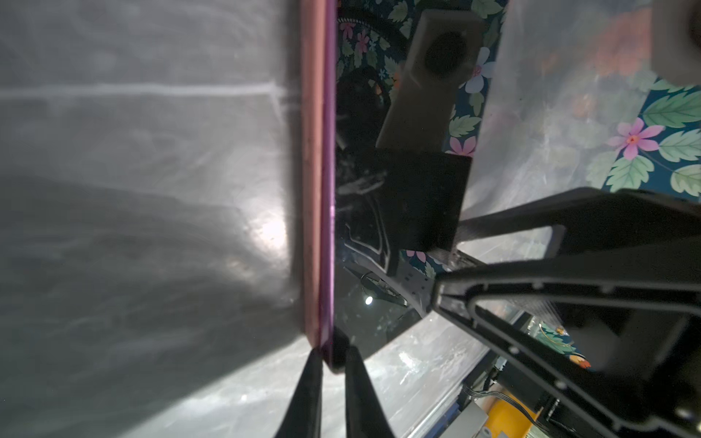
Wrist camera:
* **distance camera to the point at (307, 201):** 3 inches
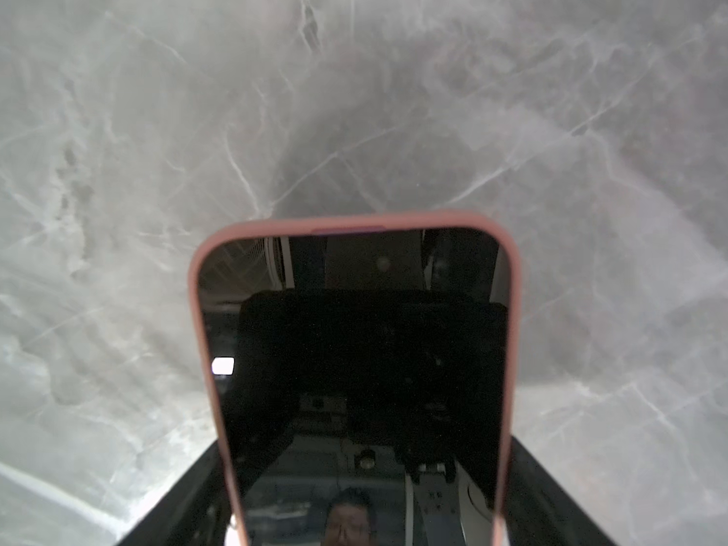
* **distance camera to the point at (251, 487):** 3 inches
